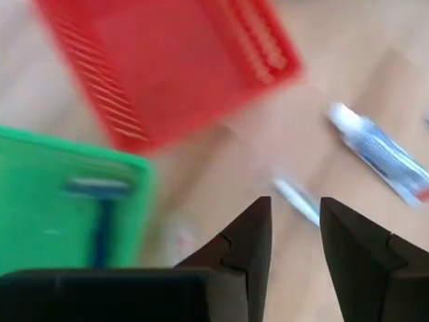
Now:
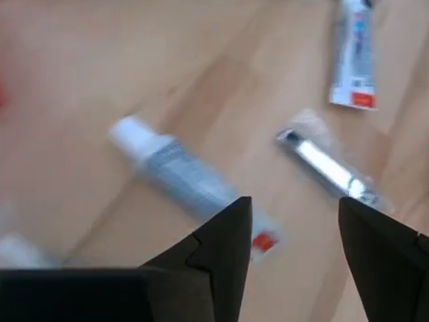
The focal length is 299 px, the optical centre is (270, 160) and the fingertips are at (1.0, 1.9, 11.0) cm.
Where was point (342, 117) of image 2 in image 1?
out of view
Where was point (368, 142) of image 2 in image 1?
out of view
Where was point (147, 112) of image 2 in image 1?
[344, 97]
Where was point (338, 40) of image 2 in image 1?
out of view
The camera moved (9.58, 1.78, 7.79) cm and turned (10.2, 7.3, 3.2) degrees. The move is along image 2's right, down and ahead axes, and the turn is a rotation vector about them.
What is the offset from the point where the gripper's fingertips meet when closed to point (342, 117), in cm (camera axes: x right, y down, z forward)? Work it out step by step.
Same point in image 1: out of view, so can't triangulate
Depth by eye ~ 21.4 cm
Right of the camera = (x - centre x) * depth / focal length = (342 - 270) * 21.4 / 299 = 5.2 cm
Down from the camera = (y - centre y) * depth / focal length = (117 - 160) * 21.4 / 299 = -3.1 cm
From the fingertips = (right, down, depth) - fingertips = (5.2, -3.1, 21.4) - (1.0, 1.9, 11.0) = (4.2, -5.0, 10.4) cm
If I closed now, would that point be between the fingertips? no
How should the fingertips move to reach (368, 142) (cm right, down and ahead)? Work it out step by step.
Same point in image 1: out of view, so can't triangulate
Depth by eye ~ 21.6 cm
Right of the camera = (x - centre x) * depth / focal length = (368 - 270) * 21.6 / 299 = 7.1 cm
Down from the camera = (y - centre y) * depth / focal length = (142 - 160) * 21.6 / 299 = -1.3 cm
From the fingertips = (right, down, depth) - fingertips = (7.1, -1.3, 21.6) - (1.0, 1.9, 11.0) = (6.1, -3.2, 10.6) cm
If I closed now, would that point be between the fingertips? no
